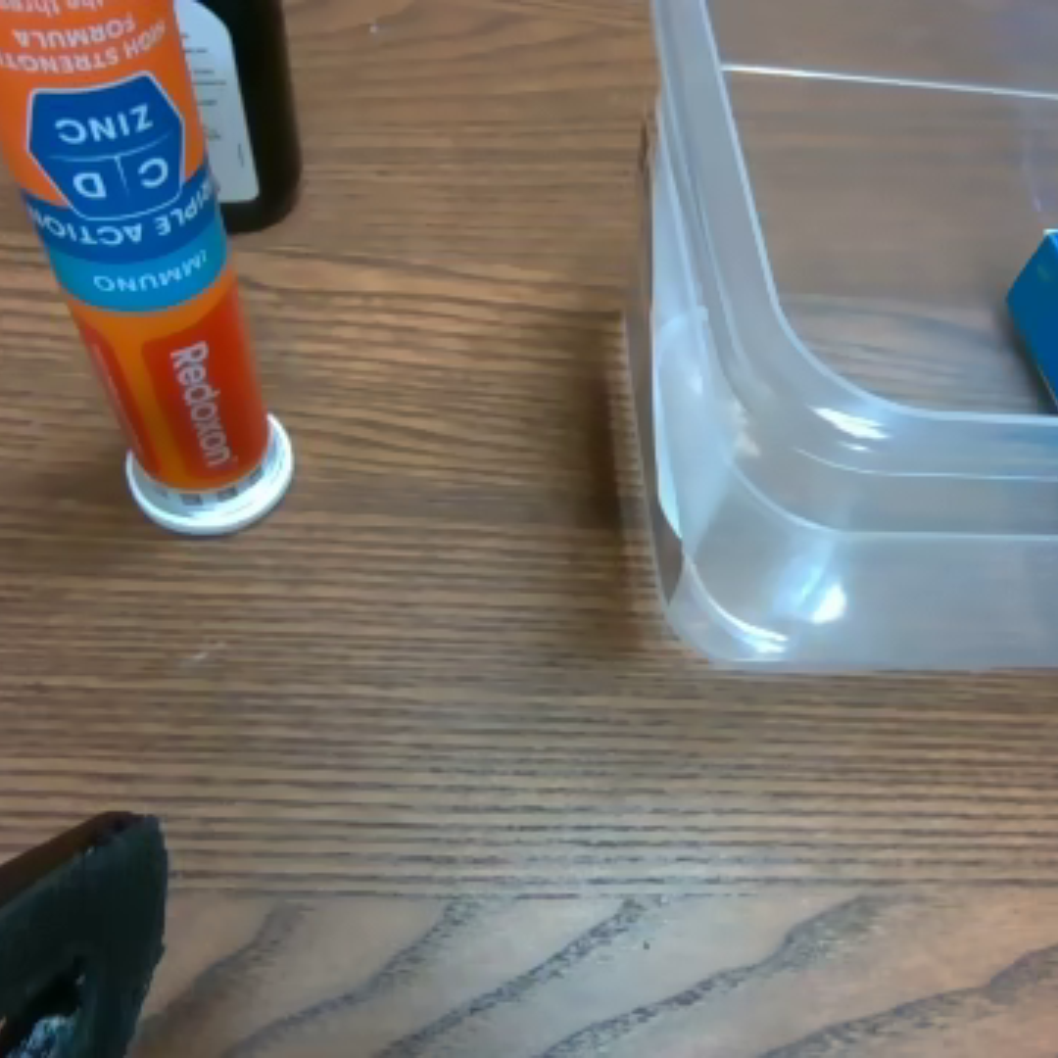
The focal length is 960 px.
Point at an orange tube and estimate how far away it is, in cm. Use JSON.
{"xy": [74, 69], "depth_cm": 11.8}
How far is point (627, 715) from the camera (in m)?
0.200
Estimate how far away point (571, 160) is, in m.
0.287
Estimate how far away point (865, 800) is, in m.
0.199
